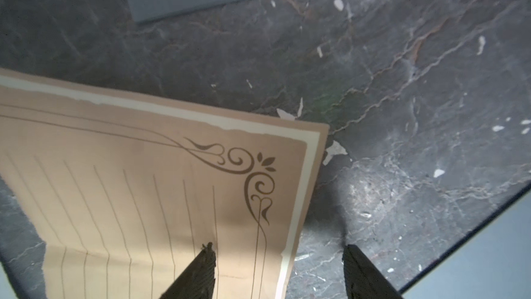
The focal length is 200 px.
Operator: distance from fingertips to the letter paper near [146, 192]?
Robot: The gap is 68 mm.
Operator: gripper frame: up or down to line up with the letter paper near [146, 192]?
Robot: Move up.
